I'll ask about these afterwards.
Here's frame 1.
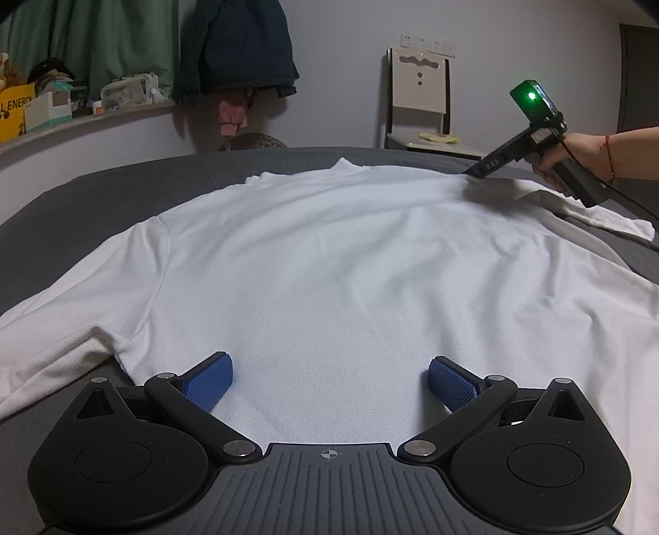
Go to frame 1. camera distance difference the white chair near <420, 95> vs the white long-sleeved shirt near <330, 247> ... 111.6 cm.
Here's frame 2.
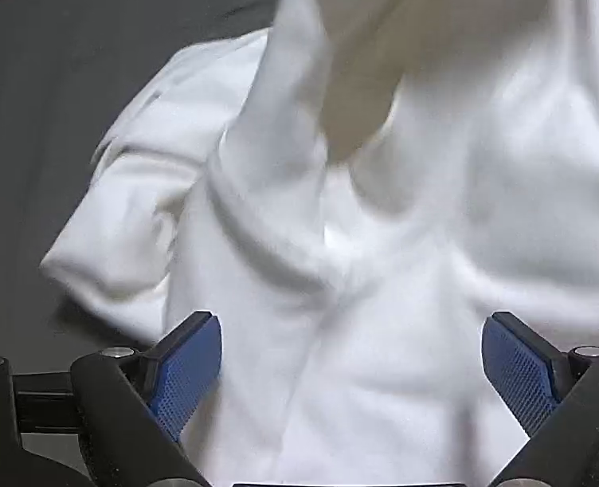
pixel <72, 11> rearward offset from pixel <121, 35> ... 8.8 cm.
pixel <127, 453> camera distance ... 7.4 cm.
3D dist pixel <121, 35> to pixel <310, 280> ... 34.7 cm.
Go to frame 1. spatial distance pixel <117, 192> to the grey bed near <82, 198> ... 8.0 cm.
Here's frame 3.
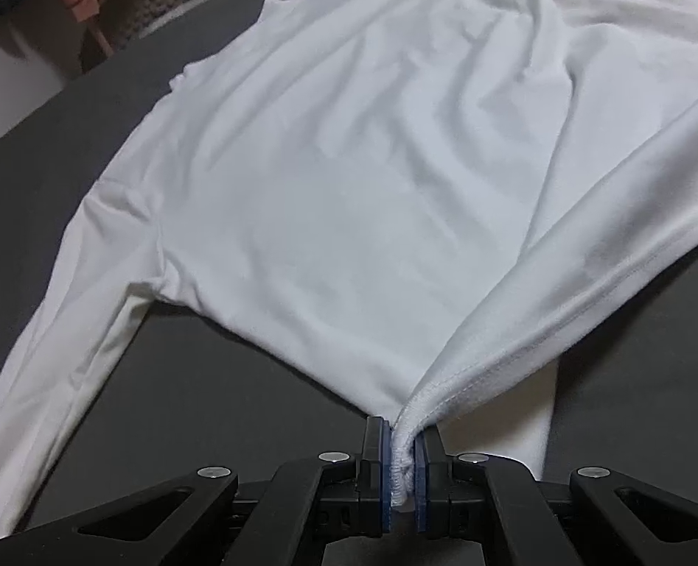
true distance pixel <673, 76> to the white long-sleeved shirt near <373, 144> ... 21.3 cm.
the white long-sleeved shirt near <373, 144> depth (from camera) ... 35.2 cm.
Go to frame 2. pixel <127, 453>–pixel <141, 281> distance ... 18.9 cm.
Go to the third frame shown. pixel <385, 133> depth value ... 35.5 cm.
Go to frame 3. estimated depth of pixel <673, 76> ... 30.5 cm.
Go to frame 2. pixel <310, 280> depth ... 21.1 cm.
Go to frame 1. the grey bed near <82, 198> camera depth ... 35.9 cm.
